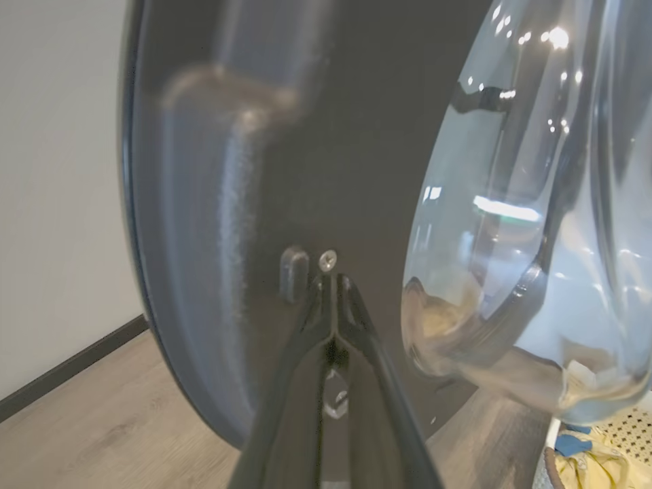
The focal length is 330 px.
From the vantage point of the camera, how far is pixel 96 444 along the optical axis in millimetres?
600

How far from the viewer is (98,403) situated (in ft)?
2.187

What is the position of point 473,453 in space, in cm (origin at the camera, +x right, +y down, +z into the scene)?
(22.9, 32.7, 51.1)

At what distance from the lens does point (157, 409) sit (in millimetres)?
646

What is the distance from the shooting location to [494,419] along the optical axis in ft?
1.795

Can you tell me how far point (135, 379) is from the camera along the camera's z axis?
0.706 metres

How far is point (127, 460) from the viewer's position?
0.574m

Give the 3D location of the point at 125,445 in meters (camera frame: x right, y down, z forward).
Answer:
(-0.357, 0.358, 0.595)

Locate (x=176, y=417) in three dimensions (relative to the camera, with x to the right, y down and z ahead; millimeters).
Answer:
(-279, 324, 630)

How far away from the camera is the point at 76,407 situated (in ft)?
2.153

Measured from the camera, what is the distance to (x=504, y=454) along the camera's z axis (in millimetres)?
503

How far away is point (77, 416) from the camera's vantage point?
0.643m

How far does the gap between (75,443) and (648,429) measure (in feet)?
3.050
